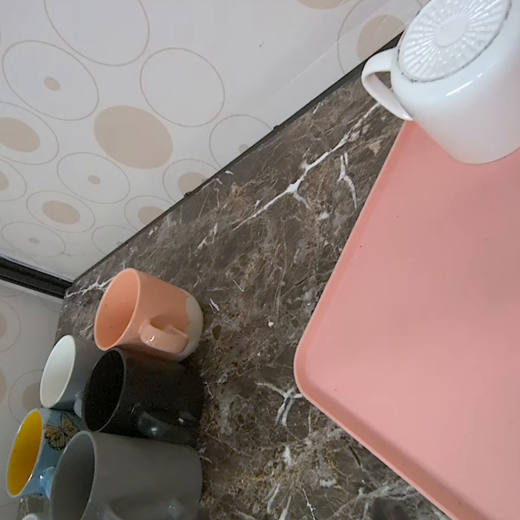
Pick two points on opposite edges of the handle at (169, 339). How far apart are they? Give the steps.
Actual size: about 4.9 cm
Edge pixels: (140, 329), (186, 345)
Size in pixels = sqrt((186 - 140)^2 + (345 - 329)^2) = 49 px
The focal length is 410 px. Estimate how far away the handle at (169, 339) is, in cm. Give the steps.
Distance from the camera = focal length * actual size / size in pixels = 410 * 4.9 / 49 = 41.0 cm
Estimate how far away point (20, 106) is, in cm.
52.7
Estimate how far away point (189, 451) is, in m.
0.420
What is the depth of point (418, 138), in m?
0.366
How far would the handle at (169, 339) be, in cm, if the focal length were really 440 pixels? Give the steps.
Distance from the camera = focal length * actual size / size in pixels = 440 * 4.9 / 49 = 44.0 cm
